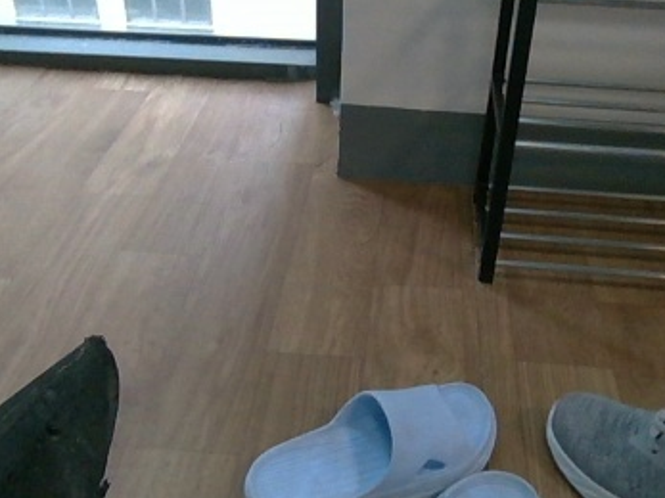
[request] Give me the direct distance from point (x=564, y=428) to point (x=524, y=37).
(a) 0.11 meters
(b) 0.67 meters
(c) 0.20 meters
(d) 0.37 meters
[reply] d
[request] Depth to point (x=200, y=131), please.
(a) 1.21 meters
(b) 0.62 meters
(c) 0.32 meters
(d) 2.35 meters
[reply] a
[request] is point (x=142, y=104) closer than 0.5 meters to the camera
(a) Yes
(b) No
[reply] b
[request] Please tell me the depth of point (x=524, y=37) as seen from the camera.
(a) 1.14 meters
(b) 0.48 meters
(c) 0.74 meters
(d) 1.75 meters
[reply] c
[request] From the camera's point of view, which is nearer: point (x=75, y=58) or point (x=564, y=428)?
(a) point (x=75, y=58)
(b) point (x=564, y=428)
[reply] b
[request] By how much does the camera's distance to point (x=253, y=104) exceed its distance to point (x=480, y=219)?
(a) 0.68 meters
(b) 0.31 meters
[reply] b
